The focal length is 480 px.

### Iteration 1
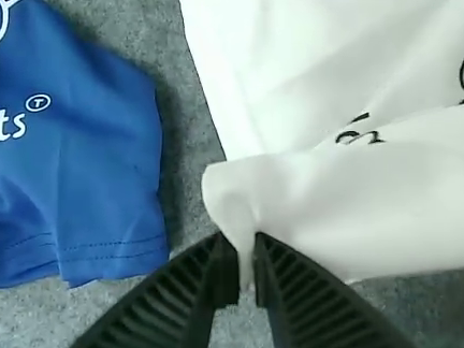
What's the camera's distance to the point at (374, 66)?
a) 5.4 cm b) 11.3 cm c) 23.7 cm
c

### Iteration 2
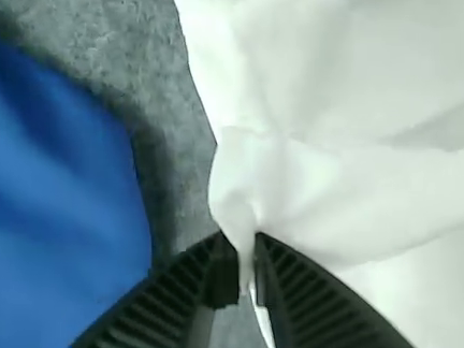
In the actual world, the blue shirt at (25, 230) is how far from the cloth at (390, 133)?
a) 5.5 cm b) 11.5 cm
b

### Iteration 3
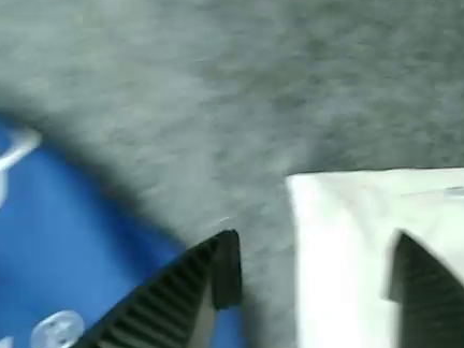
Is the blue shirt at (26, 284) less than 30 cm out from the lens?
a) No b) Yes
b
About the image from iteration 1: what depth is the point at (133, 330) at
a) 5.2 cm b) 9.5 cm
b

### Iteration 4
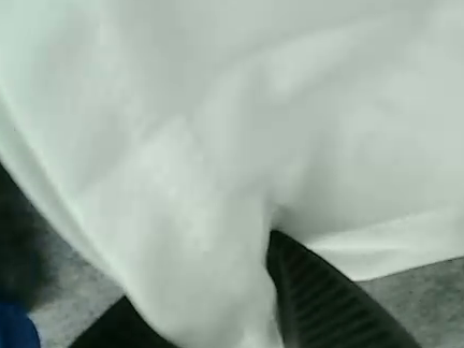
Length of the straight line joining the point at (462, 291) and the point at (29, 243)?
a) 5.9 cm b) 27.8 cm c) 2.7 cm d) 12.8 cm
d
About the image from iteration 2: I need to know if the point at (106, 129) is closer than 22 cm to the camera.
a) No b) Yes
b
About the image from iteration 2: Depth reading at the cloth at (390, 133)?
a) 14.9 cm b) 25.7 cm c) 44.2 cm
a
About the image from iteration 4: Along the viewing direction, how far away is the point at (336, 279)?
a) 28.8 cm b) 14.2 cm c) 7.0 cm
b
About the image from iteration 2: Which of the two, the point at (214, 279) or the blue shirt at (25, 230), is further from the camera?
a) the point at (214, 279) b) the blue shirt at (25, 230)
b
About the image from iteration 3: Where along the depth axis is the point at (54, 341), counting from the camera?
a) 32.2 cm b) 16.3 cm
b
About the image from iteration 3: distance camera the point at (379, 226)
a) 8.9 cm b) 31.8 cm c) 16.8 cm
c
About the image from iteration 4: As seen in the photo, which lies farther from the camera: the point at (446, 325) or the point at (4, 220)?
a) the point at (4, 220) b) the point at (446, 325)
b
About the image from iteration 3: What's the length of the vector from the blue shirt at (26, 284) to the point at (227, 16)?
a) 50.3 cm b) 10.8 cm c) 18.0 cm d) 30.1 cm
b
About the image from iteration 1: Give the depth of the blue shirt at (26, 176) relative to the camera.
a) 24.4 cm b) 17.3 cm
a
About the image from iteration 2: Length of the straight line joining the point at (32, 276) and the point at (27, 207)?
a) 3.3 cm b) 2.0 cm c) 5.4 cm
b
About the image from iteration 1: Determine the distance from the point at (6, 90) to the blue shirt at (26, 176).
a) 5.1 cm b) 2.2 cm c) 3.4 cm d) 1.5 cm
a
